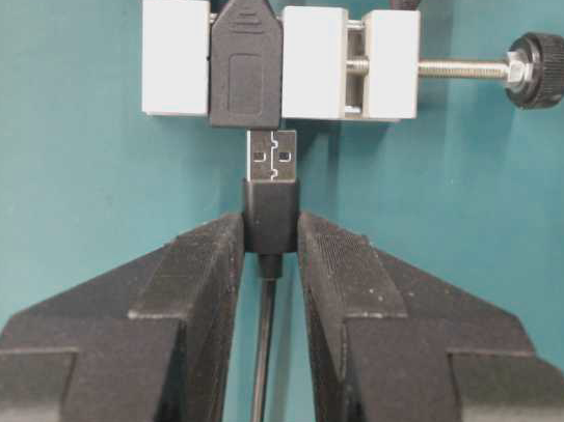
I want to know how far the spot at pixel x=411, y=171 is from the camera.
The depth of the spot at pixel x=411, y=171 is 19.7cm.
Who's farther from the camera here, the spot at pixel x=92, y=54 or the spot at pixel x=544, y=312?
Between the spot at pixel x=92, y=54 and the spot at pixel x=544, y=312, the greater distance from the camera belongs to the spot at pixel x=544, y=312.
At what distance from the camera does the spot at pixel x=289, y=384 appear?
The spot at pixel x=289, y=384 appears at a camera distance of 20.0cm.
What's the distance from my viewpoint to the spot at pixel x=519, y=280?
From where the picture was taken, the spot at pixel x=519, y=280 is about 20.9cm away.
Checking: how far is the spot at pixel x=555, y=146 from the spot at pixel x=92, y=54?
The distance separating the spot at pixel x=555, y=146 and the spot at pixel x=92, y=54 is roughly 13.8cm.
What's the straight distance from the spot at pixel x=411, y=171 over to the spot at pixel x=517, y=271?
The spot at pixel x=517, y=271 lies at a distance from the spot at pixel x=411, y=171 of about 4.8cm.
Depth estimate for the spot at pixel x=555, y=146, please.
Relative to the camera, the spot at pixel x=555, y=146 sits at a depth of 20.7cm.
